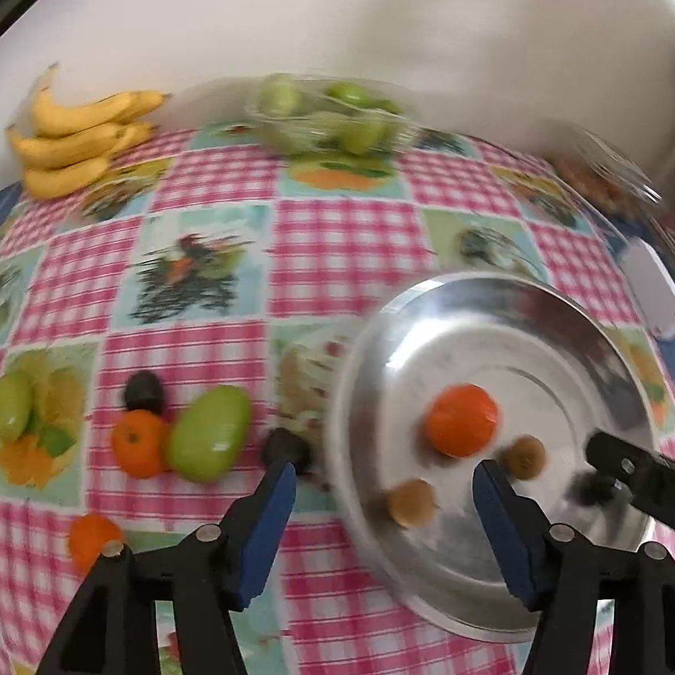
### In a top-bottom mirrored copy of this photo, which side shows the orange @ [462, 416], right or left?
Right

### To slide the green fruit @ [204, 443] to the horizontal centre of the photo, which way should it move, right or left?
Right

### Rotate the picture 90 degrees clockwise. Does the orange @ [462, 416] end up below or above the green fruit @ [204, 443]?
Below

